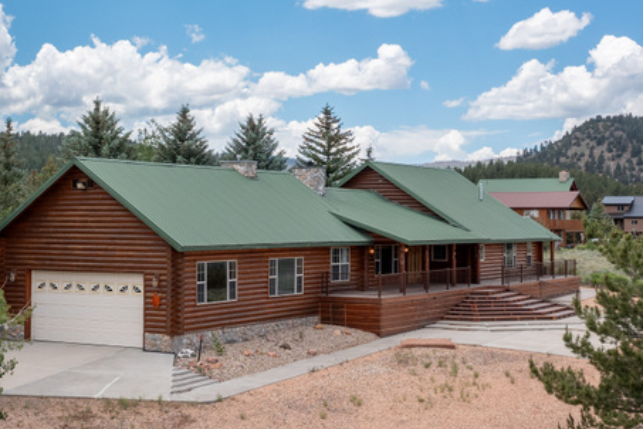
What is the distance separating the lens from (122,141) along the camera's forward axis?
4183 cm

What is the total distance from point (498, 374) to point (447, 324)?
25.8ft

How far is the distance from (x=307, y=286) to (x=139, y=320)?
6.08 meters

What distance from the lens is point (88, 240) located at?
21.0 m

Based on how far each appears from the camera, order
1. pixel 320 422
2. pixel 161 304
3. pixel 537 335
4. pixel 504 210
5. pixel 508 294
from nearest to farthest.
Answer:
pixel 320 422, pixel 161 304, pixel 537 335, pixel 508 294, pixel 504 210

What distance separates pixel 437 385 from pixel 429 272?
31.6ft

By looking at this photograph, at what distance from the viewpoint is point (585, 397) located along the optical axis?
38.7ft

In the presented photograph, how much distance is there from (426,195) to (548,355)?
12.0m

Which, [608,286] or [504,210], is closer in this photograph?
[608,286]

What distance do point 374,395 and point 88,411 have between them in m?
6.28

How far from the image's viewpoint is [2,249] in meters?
22.3

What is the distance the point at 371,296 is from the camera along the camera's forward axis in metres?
24.6

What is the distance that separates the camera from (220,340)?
21.0 m

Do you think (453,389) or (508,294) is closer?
(453,389)

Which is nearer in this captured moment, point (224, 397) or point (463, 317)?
point (224, 397)

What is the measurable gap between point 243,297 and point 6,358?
6.90 m

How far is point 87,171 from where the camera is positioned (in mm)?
20532

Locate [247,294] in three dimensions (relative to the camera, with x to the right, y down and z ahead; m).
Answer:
(-2.28, 2.42, 22.10)

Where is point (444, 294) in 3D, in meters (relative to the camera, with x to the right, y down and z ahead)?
(4.42, 2.93, 27.63)

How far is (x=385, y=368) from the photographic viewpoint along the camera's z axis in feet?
63.2

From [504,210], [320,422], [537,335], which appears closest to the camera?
[320,422]

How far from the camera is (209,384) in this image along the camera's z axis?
17452 mm

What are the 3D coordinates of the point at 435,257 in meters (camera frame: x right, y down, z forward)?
(4.70, 1.83, 31.91)
